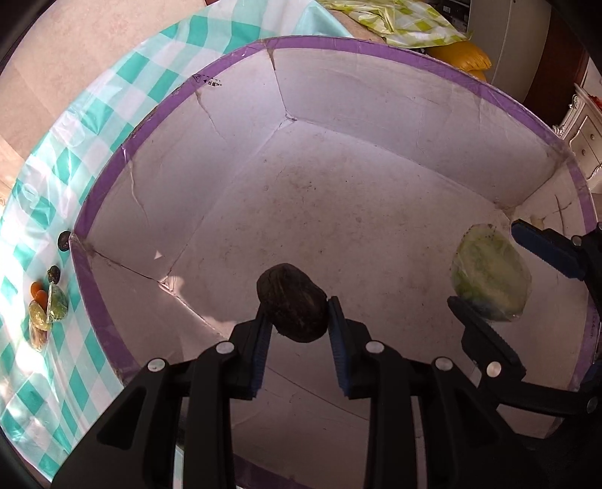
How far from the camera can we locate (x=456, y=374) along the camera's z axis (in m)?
0.056

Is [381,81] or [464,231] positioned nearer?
[381,81]

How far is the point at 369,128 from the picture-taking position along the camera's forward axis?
20.7 centimetres

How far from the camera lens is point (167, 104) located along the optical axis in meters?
0.134

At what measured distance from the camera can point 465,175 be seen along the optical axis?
7.00 inches

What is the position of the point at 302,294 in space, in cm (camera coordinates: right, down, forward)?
(0.1, 2.1, 10.1)

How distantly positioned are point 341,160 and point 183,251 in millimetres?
181

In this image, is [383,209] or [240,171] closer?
[383,209]

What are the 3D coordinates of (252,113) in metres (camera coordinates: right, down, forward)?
(-0.049, -0.139, 0.208)

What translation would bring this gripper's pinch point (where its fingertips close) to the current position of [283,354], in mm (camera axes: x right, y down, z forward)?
(-12, 47, 34)

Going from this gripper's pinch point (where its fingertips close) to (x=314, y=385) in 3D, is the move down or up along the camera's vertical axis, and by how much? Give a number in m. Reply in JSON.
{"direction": "down", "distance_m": 0.069}

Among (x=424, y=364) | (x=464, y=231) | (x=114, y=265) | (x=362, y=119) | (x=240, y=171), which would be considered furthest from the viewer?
(x=240, y=171)

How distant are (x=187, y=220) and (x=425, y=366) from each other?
21.5cm

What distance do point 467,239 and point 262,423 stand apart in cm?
19.5

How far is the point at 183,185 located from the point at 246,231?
2.84 inches

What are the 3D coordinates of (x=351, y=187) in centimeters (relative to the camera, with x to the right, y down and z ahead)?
(4.8, -5.5, 20.7)

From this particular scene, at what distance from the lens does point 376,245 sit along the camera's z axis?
18.5cm

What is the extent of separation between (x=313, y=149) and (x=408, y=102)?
11.0 cm

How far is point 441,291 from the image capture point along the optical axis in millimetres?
162

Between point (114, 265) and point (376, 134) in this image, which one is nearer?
point (114, 265)

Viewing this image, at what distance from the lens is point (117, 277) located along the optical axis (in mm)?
124

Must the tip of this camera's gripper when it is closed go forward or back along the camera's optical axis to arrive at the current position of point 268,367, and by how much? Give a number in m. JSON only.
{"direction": "forward", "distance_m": 0.031}

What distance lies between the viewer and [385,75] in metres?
0.145

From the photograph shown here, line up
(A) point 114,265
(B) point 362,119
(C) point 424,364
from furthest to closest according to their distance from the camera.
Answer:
(B) point 362,119 > (A) point 114,265 > (C) point 424,364

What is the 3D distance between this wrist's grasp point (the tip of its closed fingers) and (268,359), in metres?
0.066

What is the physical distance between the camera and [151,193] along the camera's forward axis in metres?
0.157

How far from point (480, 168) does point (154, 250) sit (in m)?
0.309
